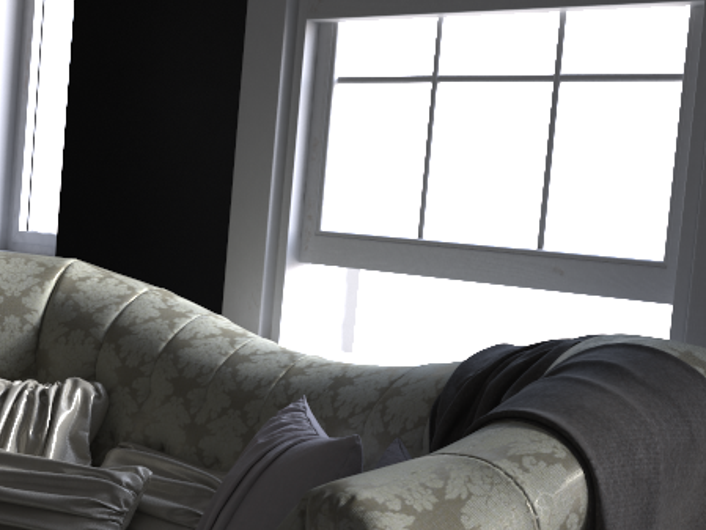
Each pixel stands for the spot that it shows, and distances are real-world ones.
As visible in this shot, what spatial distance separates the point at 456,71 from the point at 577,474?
7.02 ft

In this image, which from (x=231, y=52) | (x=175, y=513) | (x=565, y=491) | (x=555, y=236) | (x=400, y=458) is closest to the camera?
(x=565, y=491)

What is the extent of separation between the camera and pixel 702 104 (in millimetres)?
3240

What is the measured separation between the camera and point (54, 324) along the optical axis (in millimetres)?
3916

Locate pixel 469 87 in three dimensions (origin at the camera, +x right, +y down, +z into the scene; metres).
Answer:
(0.32, -0.49, 3.86)

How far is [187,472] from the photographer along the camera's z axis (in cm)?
338

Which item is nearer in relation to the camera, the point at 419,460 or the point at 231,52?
the point at 419,460

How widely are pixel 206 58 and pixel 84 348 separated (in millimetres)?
1270

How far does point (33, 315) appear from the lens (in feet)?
12.9

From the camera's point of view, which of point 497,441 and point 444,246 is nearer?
point 497,441

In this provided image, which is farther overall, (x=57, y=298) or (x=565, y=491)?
(x=57, y=298)

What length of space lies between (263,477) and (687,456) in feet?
3.36

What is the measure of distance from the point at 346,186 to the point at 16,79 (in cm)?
240

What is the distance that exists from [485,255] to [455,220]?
17cm

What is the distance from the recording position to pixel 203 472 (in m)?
3.34

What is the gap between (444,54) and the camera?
3930mm

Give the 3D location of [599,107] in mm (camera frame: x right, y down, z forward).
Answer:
(630, -401, 3543)

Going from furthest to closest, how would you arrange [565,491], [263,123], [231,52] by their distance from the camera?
1. [231,52]
2. [263,123]
3. [565,491]

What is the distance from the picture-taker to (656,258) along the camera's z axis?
3398mm

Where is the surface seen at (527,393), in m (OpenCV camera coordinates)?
(0.27, 0.20, 2.15)

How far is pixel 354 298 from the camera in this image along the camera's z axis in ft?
15.2

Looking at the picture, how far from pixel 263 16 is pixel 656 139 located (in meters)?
1.42

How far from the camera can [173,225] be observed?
4793 millimetres
